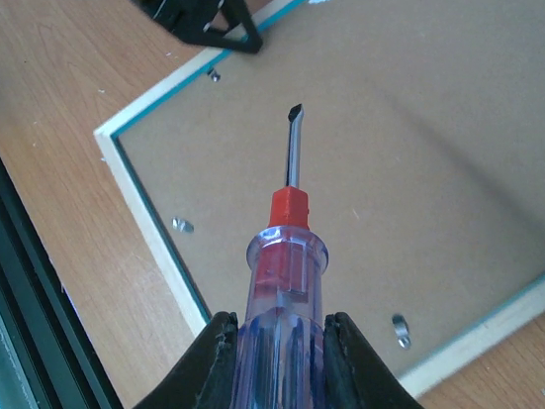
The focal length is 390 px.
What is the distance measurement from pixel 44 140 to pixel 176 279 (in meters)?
0.228

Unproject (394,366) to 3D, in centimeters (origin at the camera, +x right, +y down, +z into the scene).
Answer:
(8.5, 11.3, 27.1)

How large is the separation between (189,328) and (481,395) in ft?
0.704

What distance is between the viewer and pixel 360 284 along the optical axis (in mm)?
291

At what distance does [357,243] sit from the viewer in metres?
0.300

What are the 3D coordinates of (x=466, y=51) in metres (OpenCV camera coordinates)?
(0.163, -0.129, 0.319)

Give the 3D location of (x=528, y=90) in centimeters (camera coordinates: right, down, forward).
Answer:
(20.2, -9.0, 29.9)

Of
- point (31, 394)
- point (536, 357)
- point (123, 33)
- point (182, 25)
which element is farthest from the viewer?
point (123, 33)

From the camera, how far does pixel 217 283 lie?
318 mm

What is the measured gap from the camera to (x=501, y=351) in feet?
0.849

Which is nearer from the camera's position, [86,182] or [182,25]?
[182,25]

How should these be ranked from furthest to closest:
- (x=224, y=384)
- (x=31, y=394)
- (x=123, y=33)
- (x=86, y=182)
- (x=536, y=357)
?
1. (x=123, y=33)
2. (x=86, y=182)
3. (x=31, y=394)
4. (x=536, y=357)
5. (x=224, y=384)

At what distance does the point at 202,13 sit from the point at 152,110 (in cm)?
12.2

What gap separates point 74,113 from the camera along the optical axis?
411 mm

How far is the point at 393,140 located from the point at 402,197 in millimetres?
49

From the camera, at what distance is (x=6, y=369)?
0.343m

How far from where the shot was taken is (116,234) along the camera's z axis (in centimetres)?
35.7

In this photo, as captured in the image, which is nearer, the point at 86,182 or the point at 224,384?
the point at 224,384

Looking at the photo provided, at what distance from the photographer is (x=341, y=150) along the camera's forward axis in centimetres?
32.2

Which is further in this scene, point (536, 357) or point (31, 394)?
point (31, 394)

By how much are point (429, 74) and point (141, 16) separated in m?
0.314

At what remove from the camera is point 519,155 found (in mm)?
288

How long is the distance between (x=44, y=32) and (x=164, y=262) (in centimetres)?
34.2
